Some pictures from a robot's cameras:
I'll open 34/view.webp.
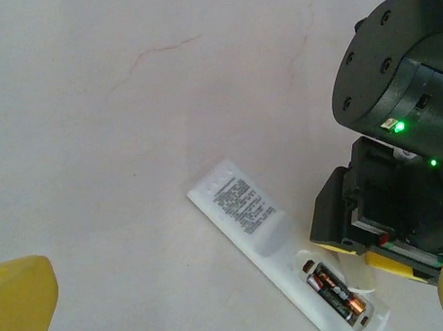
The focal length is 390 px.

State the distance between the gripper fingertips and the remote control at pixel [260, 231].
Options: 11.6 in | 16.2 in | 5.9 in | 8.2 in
8.2 in

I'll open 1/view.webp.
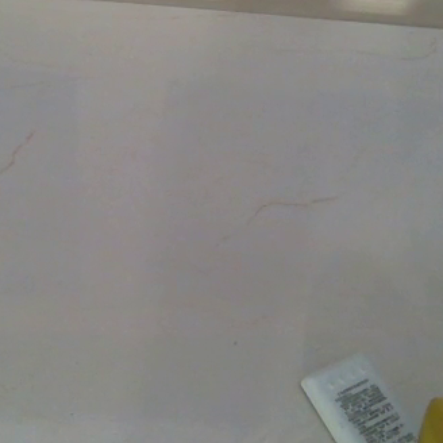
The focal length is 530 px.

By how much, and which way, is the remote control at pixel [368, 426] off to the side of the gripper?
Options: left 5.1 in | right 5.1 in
right 5.1 in

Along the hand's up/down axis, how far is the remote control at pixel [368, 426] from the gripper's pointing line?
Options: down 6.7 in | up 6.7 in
down 6.7 in

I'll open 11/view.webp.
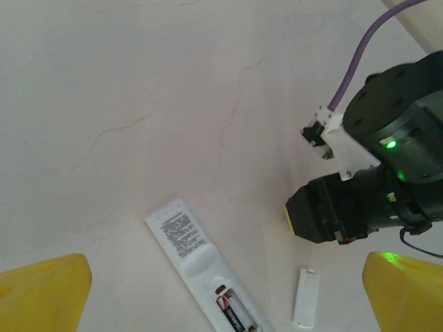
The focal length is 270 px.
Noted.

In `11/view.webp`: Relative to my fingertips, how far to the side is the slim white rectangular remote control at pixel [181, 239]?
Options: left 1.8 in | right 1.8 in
left 1.8 in

